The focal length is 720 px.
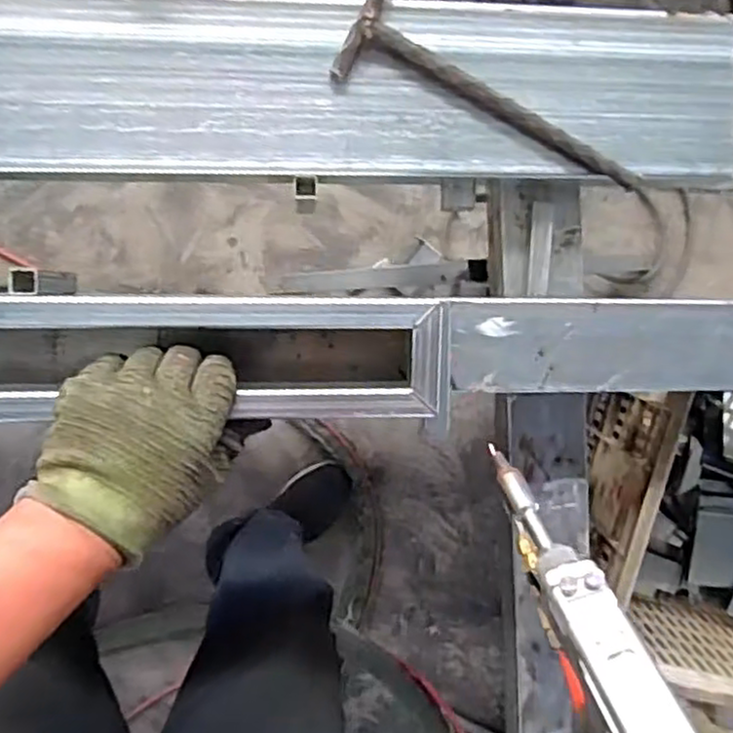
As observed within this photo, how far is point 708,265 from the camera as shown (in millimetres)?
1317

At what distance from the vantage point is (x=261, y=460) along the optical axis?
1.381 m

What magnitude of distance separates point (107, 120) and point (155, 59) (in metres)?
0.062

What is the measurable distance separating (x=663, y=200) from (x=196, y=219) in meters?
0.858

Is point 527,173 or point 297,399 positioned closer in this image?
point 297,399

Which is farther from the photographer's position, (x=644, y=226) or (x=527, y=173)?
(x=644, y=226)

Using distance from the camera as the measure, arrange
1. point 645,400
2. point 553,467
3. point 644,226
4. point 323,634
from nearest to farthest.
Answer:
point 553,467
point 645,400
point 323,634
point 644,226

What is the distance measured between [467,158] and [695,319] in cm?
24.0

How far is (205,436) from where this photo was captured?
454mm

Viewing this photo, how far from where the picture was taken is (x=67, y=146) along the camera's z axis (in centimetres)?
58.8

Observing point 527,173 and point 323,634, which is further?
point 323,634

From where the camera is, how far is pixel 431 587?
138.0 cm

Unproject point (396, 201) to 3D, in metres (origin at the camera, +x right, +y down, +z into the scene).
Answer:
(0.058, -0.302, 1.290)

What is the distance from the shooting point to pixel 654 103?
0.622 metres

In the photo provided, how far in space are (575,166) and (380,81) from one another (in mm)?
186

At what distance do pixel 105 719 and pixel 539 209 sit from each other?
61.3cm

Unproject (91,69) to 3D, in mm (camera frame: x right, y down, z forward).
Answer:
(-216, -237, 582)

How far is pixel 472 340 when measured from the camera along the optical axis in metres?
0.587

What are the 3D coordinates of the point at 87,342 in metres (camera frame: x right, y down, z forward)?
(-0.216, -0.020, 0.582)

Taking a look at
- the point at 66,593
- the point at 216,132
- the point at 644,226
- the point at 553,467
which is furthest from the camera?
the point at 644,226

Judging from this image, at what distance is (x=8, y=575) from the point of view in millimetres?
383

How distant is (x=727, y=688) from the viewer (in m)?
0.759

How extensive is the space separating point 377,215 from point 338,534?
58.9 centimetres
